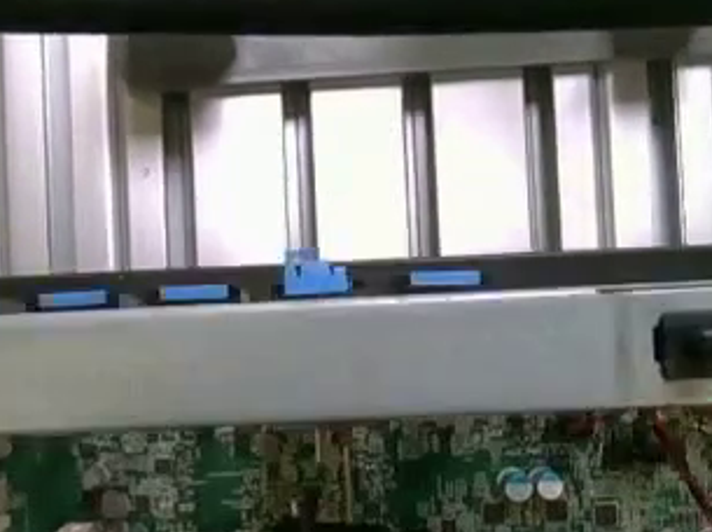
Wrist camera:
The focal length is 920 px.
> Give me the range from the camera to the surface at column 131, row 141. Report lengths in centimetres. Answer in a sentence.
Along the camera's viewing axis, the surface at column 131, row 141 is 30.0cm out.
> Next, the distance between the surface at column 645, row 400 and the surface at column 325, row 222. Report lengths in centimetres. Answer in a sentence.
Between the surface at column 645, row 400 and the surface at column 325, row 222, the distance is 18.1cm.
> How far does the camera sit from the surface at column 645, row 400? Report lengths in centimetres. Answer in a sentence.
The distance between the lens and the surface at column 645, row 400 is 13.0cm.
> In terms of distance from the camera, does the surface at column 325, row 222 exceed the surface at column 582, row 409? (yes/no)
yes
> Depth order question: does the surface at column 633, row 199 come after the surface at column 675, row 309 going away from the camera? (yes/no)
yes
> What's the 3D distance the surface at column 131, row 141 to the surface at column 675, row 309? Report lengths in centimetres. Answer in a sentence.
As the crow flies, the surface at column 131, row 141 to the surface at column 675, row 309 is 21.1cm.
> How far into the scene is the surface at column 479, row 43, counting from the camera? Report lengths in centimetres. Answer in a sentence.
The camera's distance to the surface at column 479, row 43 comes out to 30.5cm.
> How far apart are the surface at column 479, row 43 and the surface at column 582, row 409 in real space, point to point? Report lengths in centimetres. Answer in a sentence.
The real-world distance between the surface at column 479, row 43 and the surface at column 582, row 409 is approximately 19.8cm.
